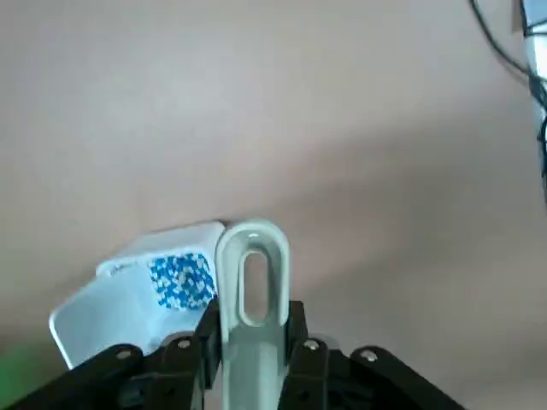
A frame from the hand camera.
[INFO] depth reading for the spot at pixel (369, 327): 55.3 centimetres
[INFO] the spot at pixel (405, 78) depth estimate: 44.2 centimetres
[INFO] the spot at pixel (283, 32) camera depth: 43.1 centimetres
